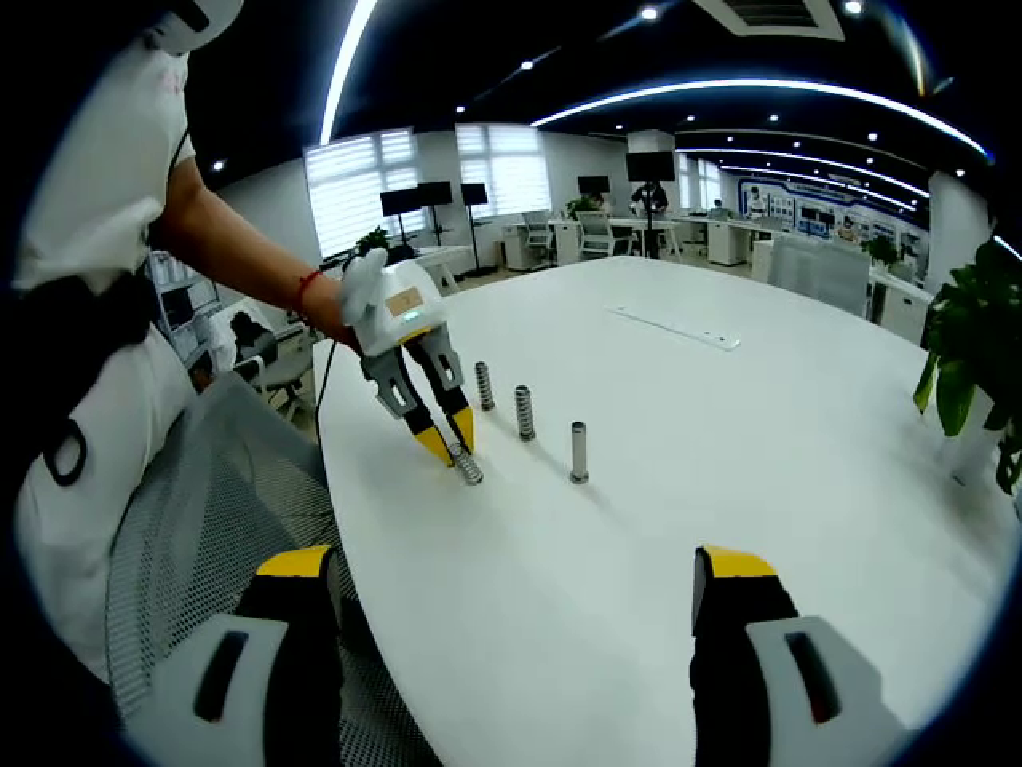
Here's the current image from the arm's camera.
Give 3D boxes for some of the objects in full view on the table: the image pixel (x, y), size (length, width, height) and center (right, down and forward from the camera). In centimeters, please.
silver metal cylinder: [580, 470]; [1.4, 0.5, 5.7]; [5.8, 6.1, 27.2] cm

